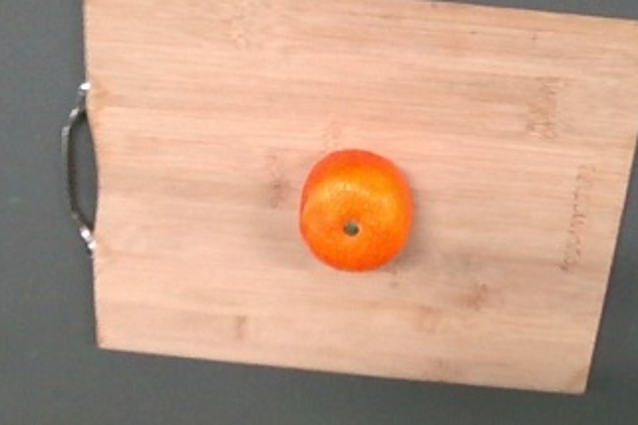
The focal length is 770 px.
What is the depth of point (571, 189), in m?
0.469
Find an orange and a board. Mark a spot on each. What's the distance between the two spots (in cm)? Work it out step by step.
Orange: at (354, 205), depth ≈ 42.2 cm
Board: at (225, 86), depth ≈ 45.8 cm
Gap across the image ≈ 10.6 cm
Depth gap = 45.8 - 42.2 = 3.6 cm
Total distance = sqrt(gap across the image^2 + depth gap^2) = sqrt(10.6^2 + 3.6^2) = 11.2 cm
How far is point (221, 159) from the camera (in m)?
0.473
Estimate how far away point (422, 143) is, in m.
0.464
